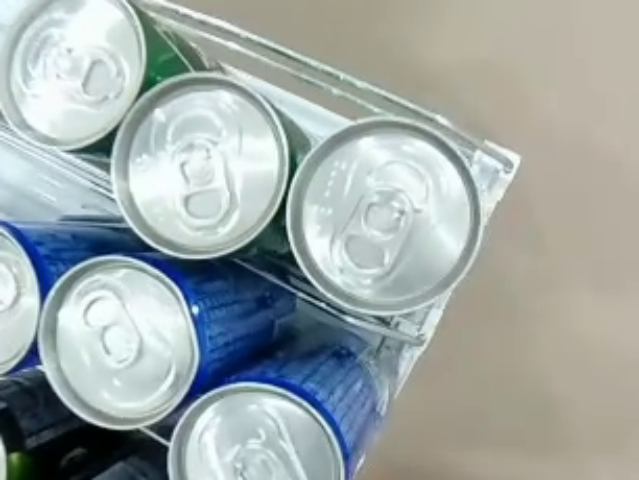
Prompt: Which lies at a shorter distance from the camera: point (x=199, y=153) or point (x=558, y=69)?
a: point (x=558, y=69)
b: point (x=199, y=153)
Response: b: point (x=199, y=153)

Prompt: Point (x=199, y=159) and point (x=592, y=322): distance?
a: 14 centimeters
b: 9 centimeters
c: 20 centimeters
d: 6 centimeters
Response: c: 20 centimeters

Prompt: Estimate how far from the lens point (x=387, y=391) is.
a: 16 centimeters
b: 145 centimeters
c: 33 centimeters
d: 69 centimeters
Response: c: 33 centimeters

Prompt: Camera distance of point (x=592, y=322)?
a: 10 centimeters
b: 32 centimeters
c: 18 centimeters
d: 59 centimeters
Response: b: 32 centimeters

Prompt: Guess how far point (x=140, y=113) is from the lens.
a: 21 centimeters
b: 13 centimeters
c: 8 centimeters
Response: a: 21 centimeters

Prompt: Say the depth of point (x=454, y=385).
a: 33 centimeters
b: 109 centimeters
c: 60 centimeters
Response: a: 33 centimeters

